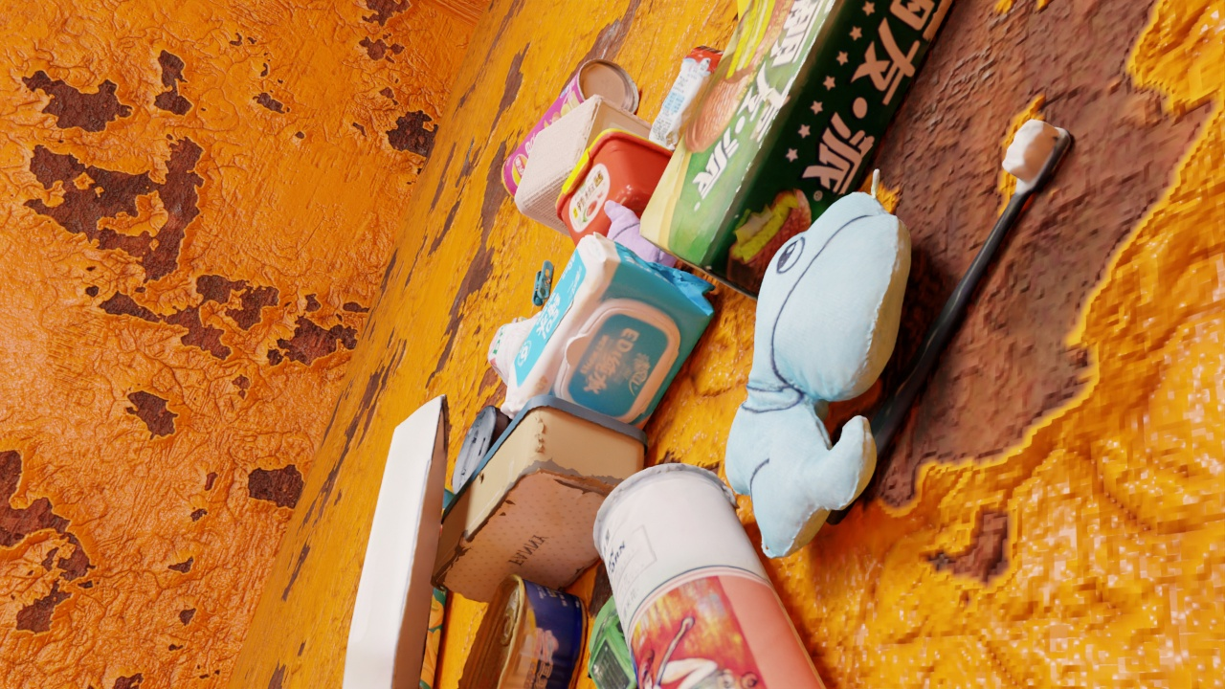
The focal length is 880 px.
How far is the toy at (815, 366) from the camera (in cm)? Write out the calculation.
Opposite edges: (847, 194), (783, 557)
Actual size across the line of sight ≈ 16.2 cm
Size in pixels = √((847 − 783)² + (557 − 194)²) = 369 px
Depth = focal length × actual size / size in pixels = 880 × 16.2 / 369 = 38.6 cm
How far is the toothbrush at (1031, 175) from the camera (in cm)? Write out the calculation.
Opposite edges: (1052, 125), (870, 428)
Actual size across the line of sight ≈ 14.1 cm
Size in pixels = √((1052 − 870)² + (428 − 125)²) = 353 px
Depth = focal length × actual size / size in pixels = 880 × 14.1 / 353 = 35.2 cm
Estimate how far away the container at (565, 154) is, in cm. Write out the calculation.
Opposite edges: (616, 105), (525, 216)
Actual size across the line of sight ≈ 12.7 cm
Size in pixels = √((616 − 525)² + (216 − 105)²) = 144 px
Depth = focal length × actual size / size in pixels = 880 × 12.7 / 144 = 77.6 cm
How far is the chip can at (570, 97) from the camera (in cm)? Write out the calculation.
Opposite edges: (501, 175), (635, 83)
Actual size across the line of sight ≈ 17.7 cm
Size in pixels = √((635 − 501)² + (175 − 83)²) = 163 px
Depth = focal length × actual size / size in pixels = 880 × 17.7 / 163 = 95.6 cm
